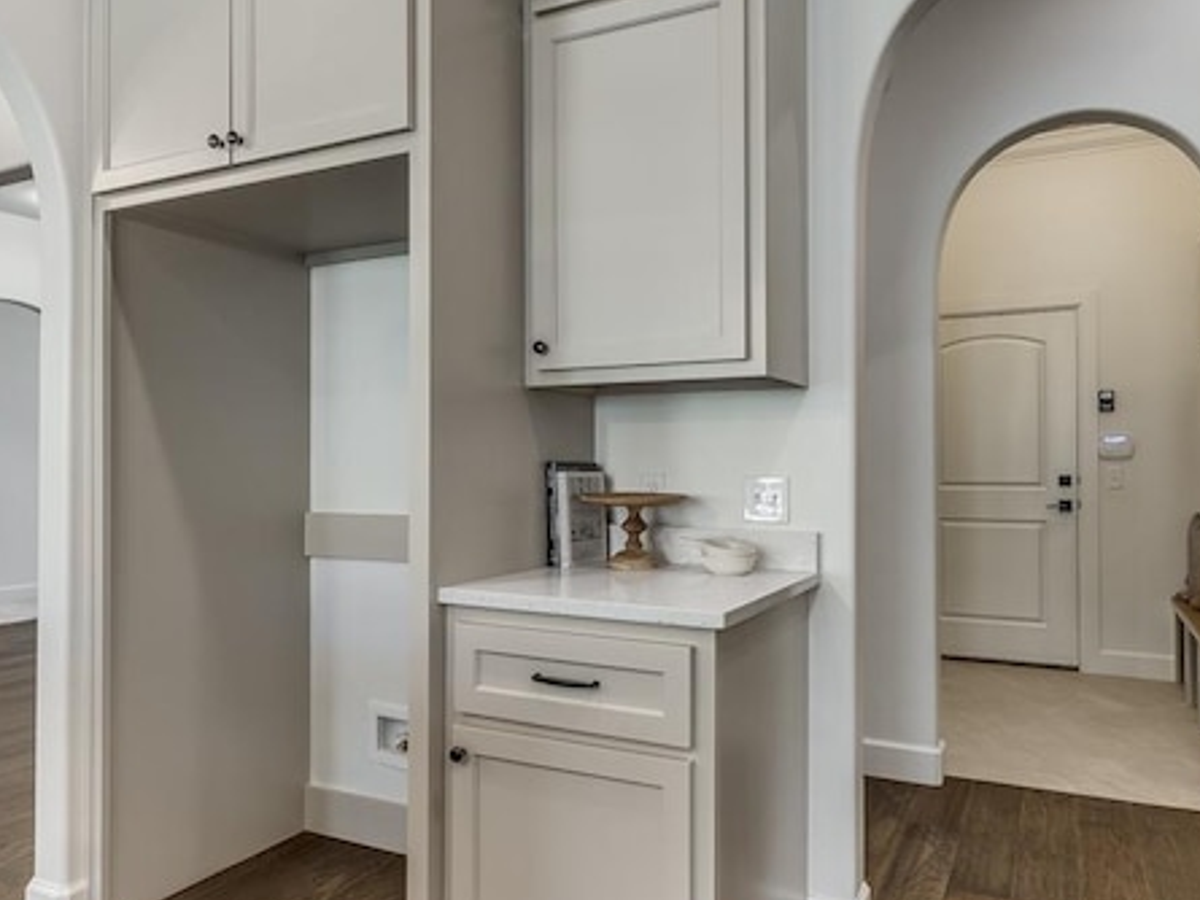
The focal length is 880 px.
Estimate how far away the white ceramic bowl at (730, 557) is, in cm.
200.2
